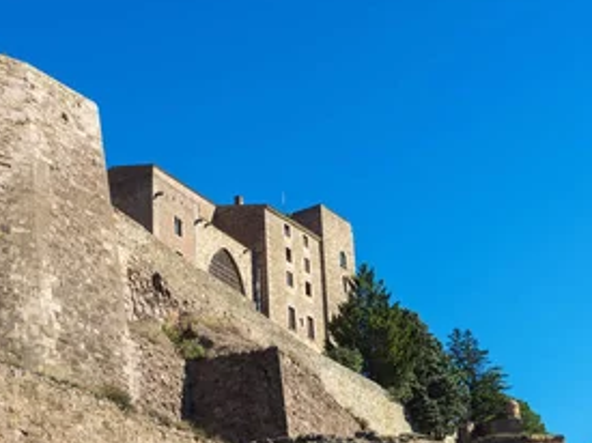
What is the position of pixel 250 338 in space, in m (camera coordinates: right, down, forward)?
(-1.11, 2.89, 32.10)

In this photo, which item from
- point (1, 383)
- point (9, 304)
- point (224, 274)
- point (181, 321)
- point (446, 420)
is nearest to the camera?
point (1, 383)

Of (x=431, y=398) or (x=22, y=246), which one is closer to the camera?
(x=22, y=246)

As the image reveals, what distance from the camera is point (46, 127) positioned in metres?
24.1

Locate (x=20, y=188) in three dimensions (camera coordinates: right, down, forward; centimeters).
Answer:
(-482, -58, 2269)

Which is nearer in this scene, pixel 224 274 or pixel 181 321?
pixel 181 321

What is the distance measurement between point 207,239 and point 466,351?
12.7 meters

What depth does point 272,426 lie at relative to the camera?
2441 centimetres

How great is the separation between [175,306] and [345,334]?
68.8ft

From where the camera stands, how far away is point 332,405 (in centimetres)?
2724

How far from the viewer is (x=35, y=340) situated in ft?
69.4

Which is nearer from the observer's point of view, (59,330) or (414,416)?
(59,330)

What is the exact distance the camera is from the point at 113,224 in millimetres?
25029

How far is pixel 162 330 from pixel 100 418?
812 cm

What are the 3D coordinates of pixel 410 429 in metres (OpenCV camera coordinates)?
(3.32, 6.05, 38.10)

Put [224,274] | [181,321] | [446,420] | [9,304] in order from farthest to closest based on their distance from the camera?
1. [224,274]
2. [446,420]
3. [181,321]
4. [9,304]

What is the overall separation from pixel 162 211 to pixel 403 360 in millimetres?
12134

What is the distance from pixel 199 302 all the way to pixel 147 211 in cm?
1959

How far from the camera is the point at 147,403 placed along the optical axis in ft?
77.0

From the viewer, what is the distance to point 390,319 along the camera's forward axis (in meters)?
46.4

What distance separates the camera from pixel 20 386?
1770 centimetres

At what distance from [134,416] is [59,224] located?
4991 mm

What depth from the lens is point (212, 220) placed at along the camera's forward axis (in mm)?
56884
